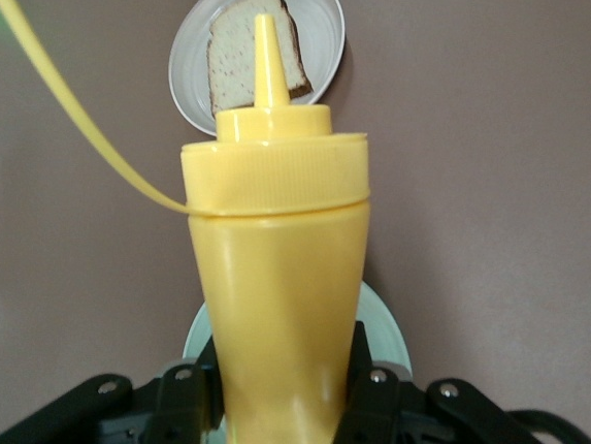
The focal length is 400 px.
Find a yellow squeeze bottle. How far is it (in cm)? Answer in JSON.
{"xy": [277, 188], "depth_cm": 8.7}
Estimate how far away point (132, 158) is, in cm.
45.2
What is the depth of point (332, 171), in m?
0.09
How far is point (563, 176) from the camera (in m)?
0.32
